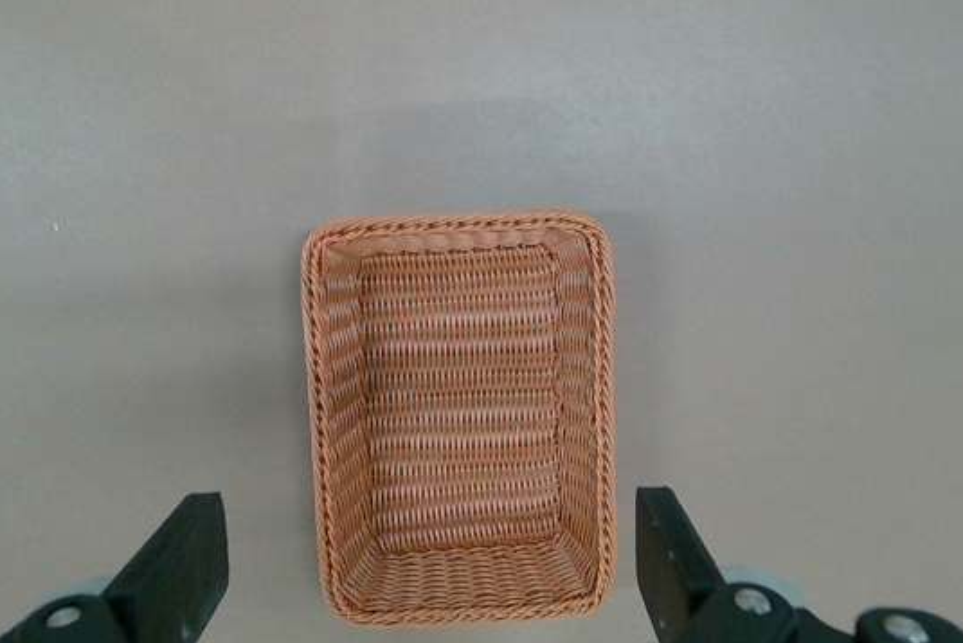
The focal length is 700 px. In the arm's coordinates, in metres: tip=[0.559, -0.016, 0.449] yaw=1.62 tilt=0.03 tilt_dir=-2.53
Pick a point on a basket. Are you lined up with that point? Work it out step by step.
Basket: at (459, 330)
Where the gripper would land: (470, 273)
Offset right in the image ≈ -0.009 m
Offset up in the image ≈ -0.049 m
Image right, in the arm's axes = (cos(yaw), sin(yaw)) = (cos(1.62), sin(1.62)) = (-0.049, 0.999)
Image up, in the arm's axes = (-sin(yaw), cos(yaw)) = (-0.999, -0.049)
Move = offset right × image right + offset up × image up = -0.009 × (-0.049, 0.999) + (-0.049) × (-0.999, -0.049) = (0.049, -0.007) m
Goal = tip + move = (0.559, -0.016) + (0.049, -0.007) = (0.608, -0.023) m
Distance to move = √(0.049² + (-0.007)²) = 0.049 m
Lined up (within 0.02 m)? 0.049 ≥ 0.02, so no
